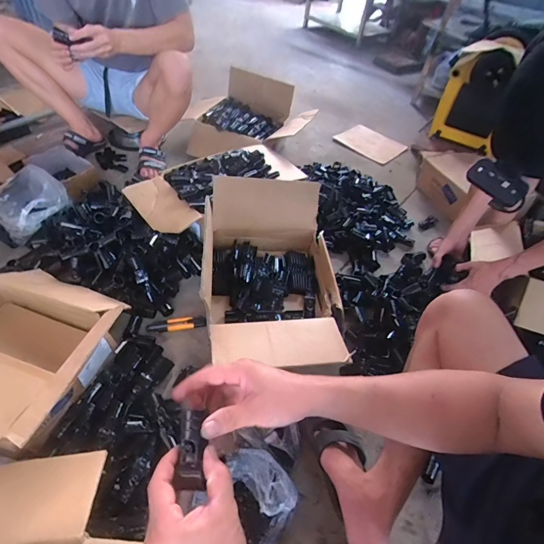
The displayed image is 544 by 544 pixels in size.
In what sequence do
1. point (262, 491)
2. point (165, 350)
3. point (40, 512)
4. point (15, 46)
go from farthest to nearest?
point (15, 46) → point (165, 350) → point (262, 491) → point (40, 512)

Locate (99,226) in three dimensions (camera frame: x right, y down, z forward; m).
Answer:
(-0.491, -0.129, 1.001)

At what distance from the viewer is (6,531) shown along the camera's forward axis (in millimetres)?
504

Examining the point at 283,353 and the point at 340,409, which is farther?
the point at 283,353

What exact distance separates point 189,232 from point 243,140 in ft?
1.684

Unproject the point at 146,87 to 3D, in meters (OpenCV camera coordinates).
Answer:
(-0.457, -0.671, 1.280)

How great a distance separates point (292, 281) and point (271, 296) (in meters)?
0.081

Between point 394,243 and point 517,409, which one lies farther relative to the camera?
point 394,243

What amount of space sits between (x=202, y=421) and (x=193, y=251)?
0.689 m

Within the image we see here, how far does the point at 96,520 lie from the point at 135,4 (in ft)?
4.834

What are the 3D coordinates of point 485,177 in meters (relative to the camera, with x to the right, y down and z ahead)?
(0.408, -0.180, 0.674)

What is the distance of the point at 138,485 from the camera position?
662 millimetres

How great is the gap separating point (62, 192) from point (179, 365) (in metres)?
0.680

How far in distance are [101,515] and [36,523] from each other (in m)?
0.132

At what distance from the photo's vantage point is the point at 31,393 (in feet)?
2.132

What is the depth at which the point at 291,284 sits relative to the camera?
3.199ft

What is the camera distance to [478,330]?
589 millimetres

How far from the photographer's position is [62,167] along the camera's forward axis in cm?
137.0

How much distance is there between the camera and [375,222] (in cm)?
122.3

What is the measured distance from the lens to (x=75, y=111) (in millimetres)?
1407

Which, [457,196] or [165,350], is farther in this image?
[457,196]

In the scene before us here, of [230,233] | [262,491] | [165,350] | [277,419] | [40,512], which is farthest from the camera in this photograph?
[230,233]

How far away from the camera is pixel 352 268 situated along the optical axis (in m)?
1.154
